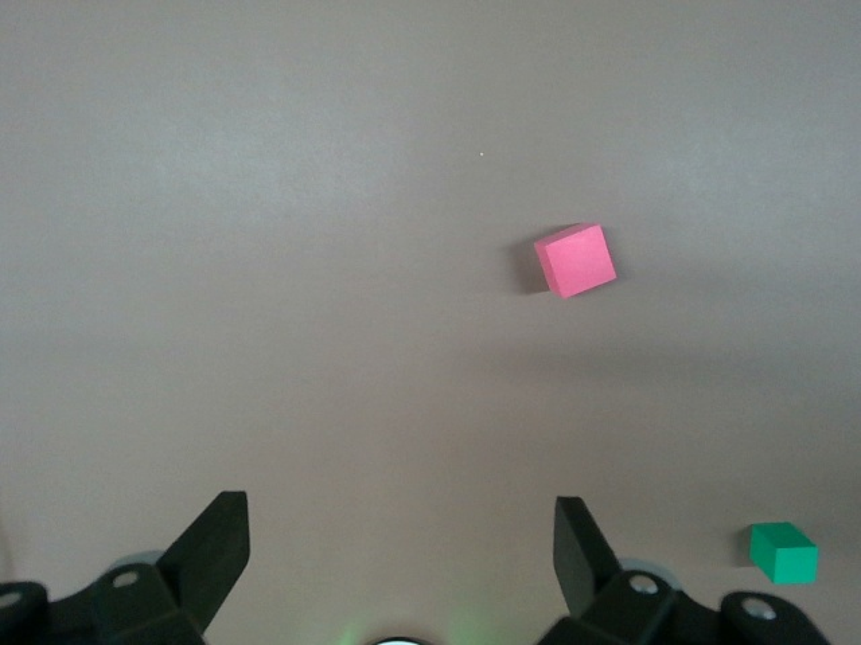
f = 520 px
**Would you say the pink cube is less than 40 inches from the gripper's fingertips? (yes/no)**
Yes

